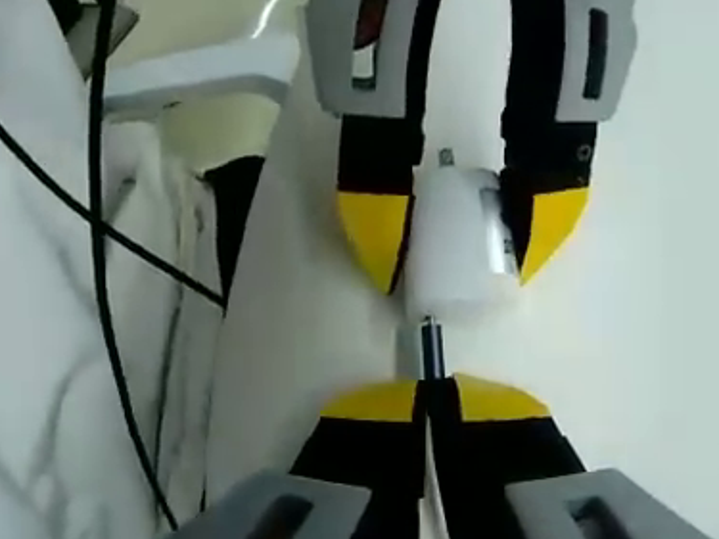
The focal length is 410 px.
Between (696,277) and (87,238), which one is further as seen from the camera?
(87,238)

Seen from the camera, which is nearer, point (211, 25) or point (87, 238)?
point (87, 238)

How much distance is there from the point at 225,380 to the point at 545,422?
115mm

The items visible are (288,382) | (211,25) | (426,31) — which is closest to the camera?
(426,31)

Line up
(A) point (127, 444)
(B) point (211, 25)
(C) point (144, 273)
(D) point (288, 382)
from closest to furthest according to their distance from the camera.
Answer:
(D) point (288, 382), (A) point (127, 444), (C) point (144, 273), (B) point (211, 25)

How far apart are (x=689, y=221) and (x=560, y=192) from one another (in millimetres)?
107

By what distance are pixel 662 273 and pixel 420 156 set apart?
12.9 centimetres

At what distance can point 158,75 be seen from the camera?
34.0 centimetres

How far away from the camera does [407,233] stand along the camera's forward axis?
0.130 m

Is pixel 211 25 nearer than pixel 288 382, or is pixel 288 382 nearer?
pixel 288 382

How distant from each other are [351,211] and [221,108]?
0.939ft

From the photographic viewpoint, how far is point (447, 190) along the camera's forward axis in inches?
5.23

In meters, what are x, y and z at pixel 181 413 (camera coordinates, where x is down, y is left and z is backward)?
(0.102, 0.125, -0.248)

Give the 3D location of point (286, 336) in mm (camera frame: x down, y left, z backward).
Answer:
(26, 28, -153)

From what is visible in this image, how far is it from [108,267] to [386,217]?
218 mm

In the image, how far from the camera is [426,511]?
125 mm

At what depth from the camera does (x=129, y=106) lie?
35.1 cm

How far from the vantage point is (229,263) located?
279 millimetres

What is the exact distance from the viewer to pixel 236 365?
0.494 feet

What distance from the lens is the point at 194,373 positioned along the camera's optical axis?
0.257 m

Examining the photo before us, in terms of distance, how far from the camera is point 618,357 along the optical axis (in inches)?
5.36

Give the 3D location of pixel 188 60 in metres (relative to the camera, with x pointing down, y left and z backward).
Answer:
(-0.193, 0.178, -0.336)

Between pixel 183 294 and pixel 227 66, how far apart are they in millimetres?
201
